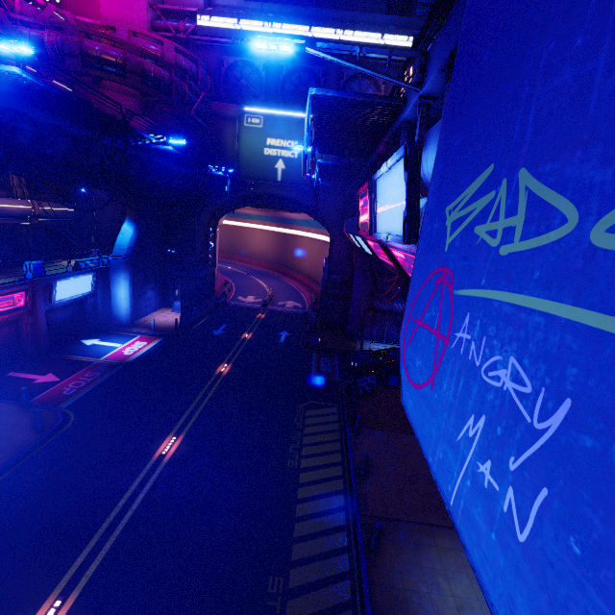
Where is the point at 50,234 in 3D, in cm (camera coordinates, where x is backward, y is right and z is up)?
(-2620, -2190, 618)

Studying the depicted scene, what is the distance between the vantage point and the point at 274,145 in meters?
26.4

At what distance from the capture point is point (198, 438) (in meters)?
13.9

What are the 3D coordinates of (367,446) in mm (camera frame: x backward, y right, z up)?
(-14383, 2809, -6495)

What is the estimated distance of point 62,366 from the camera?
18453 millimetres

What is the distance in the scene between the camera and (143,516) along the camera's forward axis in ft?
33.3

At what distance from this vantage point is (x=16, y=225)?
22.9 m

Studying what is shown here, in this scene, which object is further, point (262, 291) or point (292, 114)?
point (262, 291)

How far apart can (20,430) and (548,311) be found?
1822 cm

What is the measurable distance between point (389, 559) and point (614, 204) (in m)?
11.6

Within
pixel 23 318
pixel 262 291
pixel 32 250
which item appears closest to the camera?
pixel 23 318

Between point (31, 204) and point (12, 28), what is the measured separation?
1102 centimetres

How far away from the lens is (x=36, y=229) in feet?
81.7

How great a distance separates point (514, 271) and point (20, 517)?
47.9 ft

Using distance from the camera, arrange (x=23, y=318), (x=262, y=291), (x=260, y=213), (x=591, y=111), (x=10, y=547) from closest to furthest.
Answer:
1. (x=591, y=111)
2. (x=10, y=547)
3. (x=23, y=318)
4. (x=262, y=291)
5. (x=260, y=213)

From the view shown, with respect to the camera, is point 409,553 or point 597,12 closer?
point 597,12

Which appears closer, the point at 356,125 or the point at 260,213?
the point at 356,125

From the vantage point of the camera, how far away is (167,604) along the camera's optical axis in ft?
26.1

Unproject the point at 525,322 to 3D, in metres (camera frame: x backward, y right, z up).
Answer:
(-2.05, 1.45, -0.10)

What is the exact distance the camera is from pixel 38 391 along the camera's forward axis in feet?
52.1

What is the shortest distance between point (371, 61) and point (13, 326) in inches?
1306

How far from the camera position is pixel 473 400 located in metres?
2.56

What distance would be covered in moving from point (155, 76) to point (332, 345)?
21909 mm
